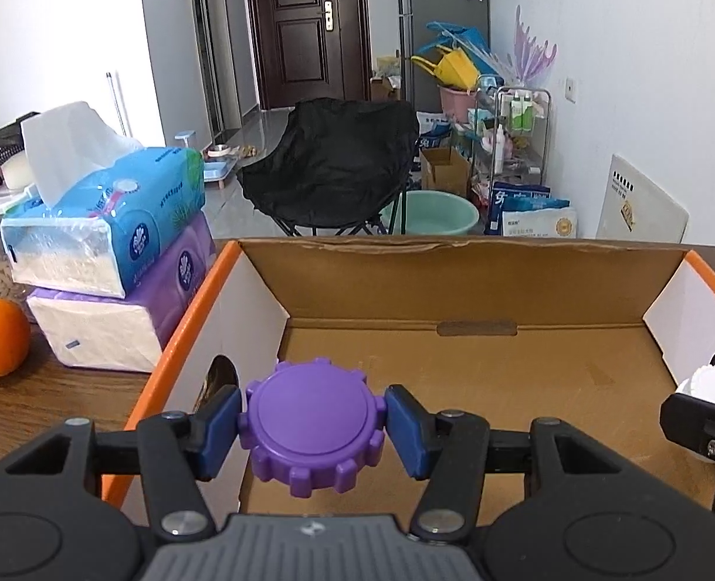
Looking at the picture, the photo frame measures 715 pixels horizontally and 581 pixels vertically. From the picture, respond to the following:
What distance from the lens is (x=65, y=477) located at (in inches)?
2.43

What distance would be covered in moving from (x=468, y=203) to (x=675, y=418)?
1761mm

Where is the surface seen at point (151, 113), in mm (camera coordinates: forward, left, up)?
(2175, 1166, 1026)

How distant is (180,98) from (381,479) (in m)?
2.863

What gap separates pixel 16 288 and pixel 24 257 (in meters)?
0.096

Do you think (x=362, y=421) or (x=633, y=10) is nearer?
(x=362, y=421)

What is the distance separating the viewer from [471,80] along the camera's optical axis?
6.785ft

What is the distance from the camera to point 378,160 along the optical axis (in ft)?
4.674

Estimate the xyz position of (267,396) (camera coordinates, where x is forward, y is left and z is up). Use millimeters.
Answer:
(142, 30, -36)

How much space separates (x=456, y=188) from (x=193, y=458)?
2.028m

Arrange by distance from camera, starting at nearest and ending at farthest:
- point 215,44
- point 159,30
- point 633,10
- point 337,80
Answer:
point 633,10 < point 159,30 < point 215,44 < point 337,80

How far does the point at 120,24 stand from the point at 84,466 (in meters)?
2.641

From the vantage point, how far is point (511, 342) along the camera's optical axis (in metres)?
0.286

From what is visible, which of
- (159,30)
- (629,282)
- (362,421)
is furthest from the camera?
(159,30)

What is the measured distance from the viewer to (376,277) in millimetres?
278

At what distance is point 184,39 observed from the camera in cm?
243.8

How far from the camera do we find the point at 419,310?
0.291 meters

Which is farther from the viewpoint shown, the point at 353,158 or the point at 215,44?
the point at 215,44

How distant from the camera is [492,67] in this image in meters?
1.841

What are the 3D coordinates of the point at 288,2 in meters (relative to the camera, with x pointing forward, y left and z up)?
(3.568, 0.607, 2.809)

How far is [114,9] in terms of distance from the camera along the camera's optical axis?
1.783 m

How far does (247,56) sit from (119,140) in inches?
161.80

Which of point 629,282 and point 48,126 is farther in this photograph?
point 629,282
